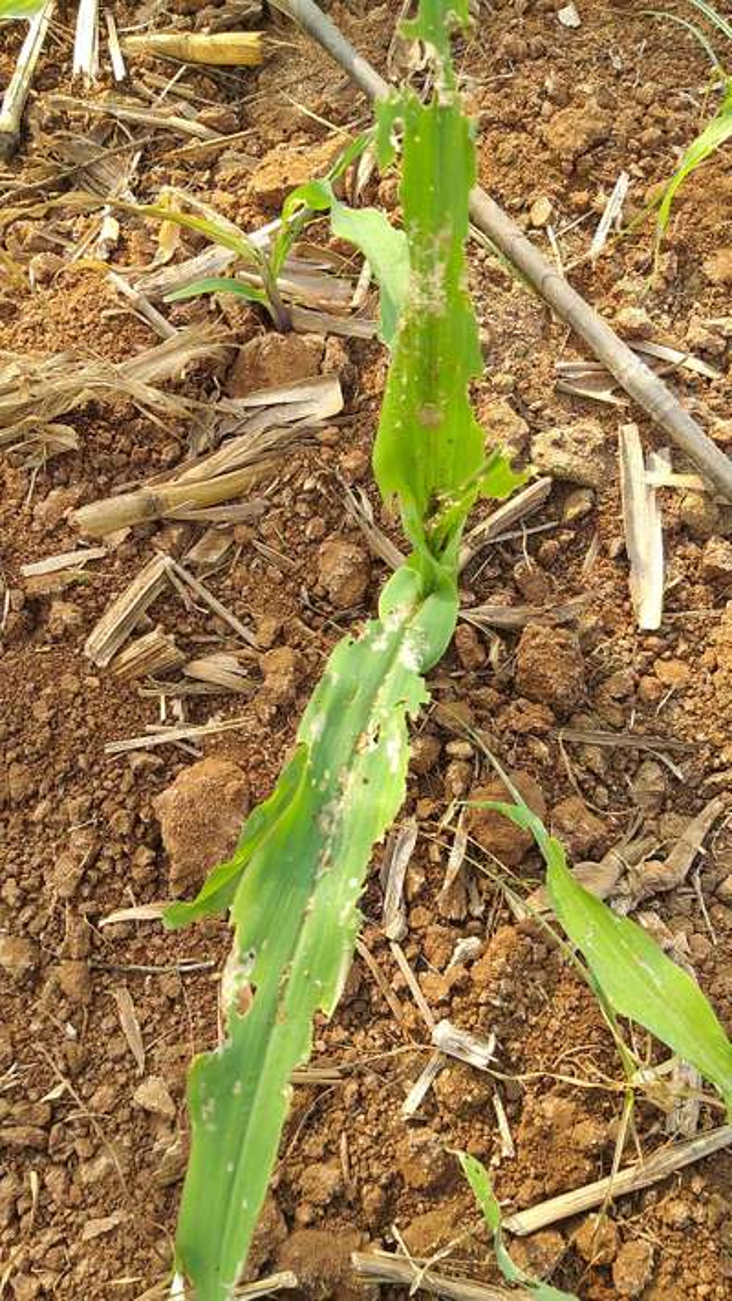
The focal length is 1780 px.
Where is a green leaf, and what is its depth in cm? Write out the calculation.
Location: (244, 849)
Endpoints: (172, 930), (306, 751)
Size in the image = √((306 - 172)² + (930 - 751)²) = 224 px
Physical size ≈ 8.2 cm
Depth = focal length · physical size / size in the image = 1780 · 8.2 / 224 = 65.2 cm
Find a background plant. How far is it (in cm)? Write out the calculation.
Location: (288, 236)
Endpoints: (119, 204), (405, 244)
Size in the image = √((405 - 119)² + (244 - 204)²) = 289 px
Physical size ≈ 12.6 cm
Depth = focal length · physical size / size in the image = 1780 · 12.6 / 289 = 77.6 cm
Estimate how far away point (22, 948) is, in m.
0.729
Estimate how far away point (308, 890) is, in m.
0.645
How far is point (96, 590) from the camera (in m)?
0.789
